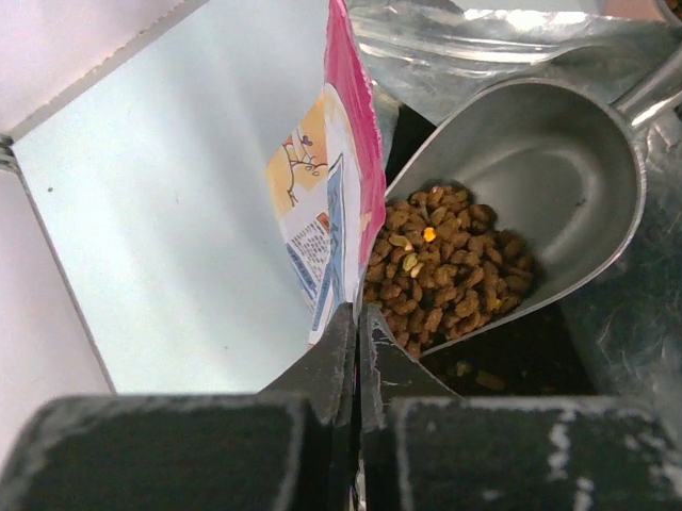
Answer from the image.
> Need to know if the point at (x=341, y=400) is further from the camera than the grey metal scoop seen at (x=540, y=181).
no
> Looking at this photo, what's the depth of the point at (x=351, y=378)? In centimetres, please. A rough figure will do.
Close to 9 centimetres.
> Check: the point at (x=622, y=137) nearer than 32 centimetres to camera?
yes
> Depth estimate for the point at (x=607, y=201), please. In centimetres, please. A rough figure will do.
Depth: 16 centimetres.
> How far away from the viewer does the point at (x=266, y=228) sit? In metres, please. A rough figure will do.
The depth is 0.47 metres.
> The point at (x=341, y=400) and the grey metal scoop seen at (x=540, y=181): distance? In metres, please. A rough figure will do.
Roughly 0.14 metres.
